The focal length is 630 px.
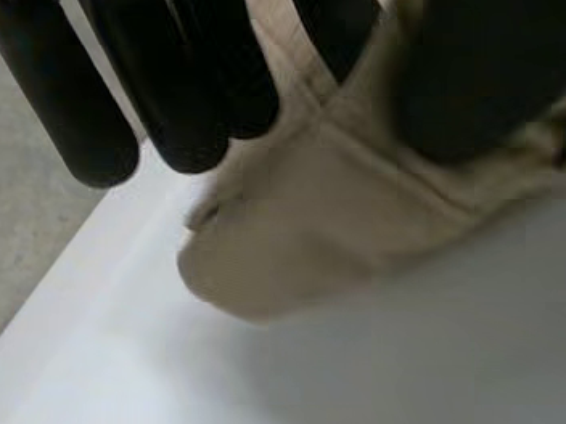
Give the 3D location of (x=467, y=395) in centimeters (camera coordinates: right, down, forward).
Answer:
(3.2, 3.2, 11.4)

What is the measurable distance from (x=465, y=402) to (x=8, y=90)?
0.45 meters

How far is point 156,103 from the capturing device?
129 millimetres

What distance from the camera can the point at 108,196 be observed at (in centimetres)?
48.7

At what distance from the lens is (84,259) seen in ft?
1.34

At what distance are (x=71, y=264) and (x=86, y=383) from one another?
0.616ft

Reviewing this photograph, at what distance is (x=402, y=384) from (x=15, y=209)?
411mm

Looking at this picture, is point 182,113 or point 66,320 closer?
point 182,113

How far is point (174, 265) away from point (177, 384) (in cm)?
8.0

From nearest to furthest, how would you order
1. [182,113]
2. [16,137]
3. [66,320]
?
[182,113] → [66,320] → [16,137]

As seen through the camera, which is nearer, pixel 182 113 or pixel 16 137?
pixel 182 113

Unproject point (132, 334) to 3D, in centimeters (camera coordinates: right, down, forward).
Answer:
(-6.0, 4.9, 25.2)

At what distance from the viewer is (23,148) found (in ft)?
1.56

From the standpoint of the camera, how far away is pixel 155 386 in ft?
0.68

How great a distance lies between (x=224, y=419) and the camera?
0.16m

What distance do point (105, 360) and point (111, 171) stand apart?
0.493 feet

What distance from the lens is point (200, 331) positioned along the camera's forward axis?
20.8cm

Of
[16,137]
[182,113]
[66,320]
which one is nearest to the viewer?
[182,113]

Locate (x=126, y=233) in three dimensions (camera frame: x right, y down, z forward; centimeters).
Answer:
(-9.1, 1.2, 36.7)

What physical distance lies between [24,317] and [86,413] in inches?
8.87

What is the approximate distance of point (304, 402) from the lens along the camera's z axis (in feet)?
0.48

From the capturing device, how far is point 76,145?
12.3 cm
